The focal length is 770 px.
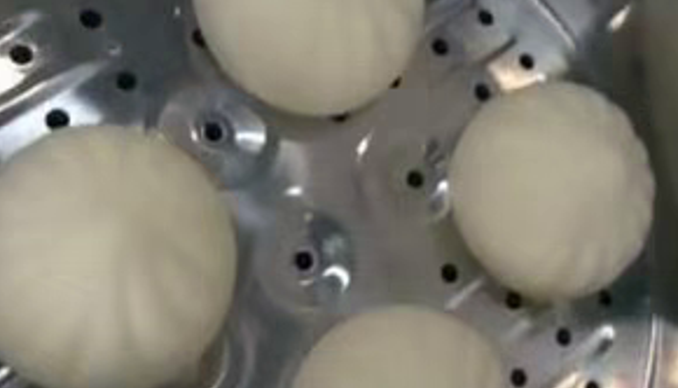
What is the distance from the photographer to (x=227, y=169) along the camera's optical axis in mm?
260

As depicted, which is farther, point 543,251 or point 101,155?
point 543,251

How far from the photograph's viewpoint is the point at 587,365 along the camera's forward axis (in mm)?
274

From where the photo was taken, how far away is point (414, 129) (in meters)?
0.282

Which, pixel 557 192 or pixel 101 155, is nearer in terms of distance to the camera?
pixel 101 155

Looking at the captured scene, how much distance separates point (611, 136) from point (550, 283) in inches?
2.04

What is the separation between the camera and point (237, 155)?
10.31 inches

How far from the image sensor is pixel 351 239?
266 millimetres

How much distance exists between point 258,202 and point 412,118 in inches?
2.58

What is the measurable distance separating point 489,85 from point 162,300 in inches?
5.99

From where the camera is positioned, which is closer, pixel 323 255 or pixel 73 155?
pixel 73 155

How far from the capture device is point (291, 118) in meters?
0.270

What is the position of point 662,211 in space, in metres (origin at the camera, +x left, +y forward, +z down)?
(-0.118, 0.274, 0.006)

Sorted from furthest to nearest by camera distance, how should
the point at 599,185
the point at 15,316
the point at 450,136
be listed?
the point at 450,136, the point at 599,185, the point at 15,316

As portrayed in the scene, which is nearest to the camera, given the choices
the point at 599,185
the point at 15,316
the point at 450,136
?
the point at 15,316

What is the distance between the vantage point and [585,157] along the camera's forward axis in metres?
0.245

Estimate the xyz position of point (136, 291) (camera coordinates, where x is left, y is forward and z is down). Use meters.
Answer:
(0.052, 0.201, 0.025)

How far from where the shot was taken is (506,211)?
0.818 feet

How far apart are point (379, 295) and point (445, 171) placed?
5.2 cm

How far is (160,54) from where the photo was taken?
0.864 ft

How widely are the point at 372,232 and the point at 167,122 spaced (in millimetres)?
77

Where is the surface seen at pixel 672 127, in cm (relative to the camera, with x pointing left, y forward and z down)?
(-11.9, 26.9, -2.4)

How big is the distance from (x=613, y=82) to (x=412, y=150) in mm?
81
